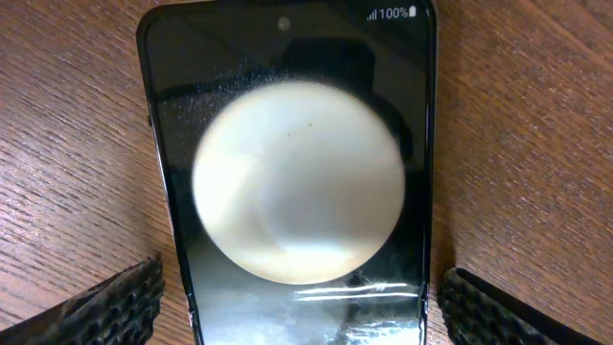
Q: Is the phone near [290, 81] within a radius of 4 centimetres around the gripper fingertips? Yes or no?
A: no
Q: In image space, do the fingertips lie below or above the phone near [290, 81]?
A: below
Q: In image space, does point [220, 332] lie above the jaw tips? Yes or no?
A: no
